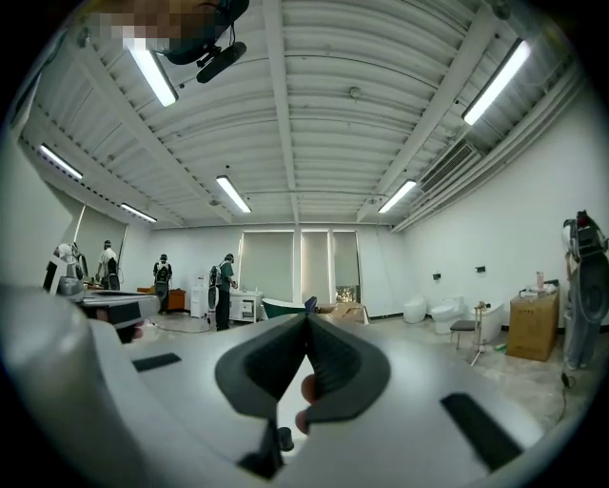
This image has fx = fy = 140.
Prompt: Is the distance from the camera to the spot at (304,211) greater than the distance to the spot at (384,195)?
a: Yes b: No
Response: a

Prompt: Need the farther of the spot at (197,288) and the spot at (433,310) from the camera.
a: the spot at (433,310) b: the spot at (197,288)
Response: b

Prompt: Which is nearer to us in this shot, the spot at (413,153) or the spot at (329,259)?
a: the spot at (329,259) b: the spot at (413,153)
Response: b

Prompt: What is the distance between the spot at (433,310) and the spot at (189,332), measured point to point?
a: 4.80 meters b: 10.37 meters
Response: a

